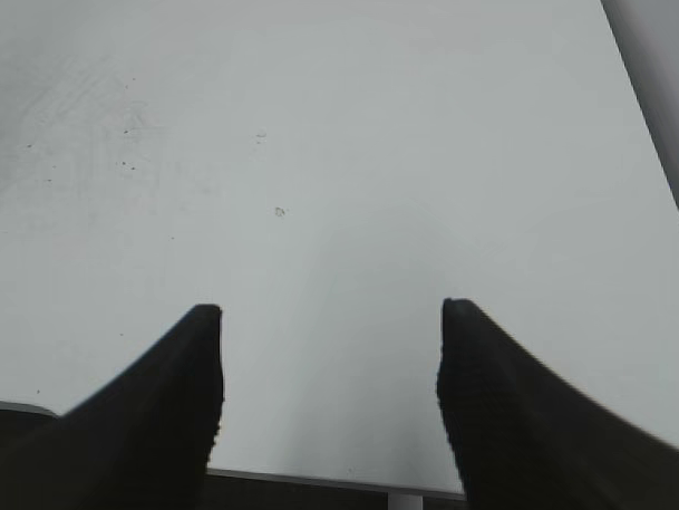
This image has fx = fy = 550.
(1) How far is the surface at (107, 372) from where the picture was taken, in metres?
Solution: 0.34 metres
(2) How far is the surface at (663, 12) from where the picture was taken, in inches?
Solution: 21 inches
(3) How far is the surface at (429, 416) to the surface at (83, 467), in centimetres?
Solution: 29 centimetres
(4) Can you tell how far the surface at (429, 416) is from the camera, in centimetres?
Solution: 33 centimetres
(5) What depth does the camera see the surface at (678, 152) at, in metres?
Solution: 0.49 metres
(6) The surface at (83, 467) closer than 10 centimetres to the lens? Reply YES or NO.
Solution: YES
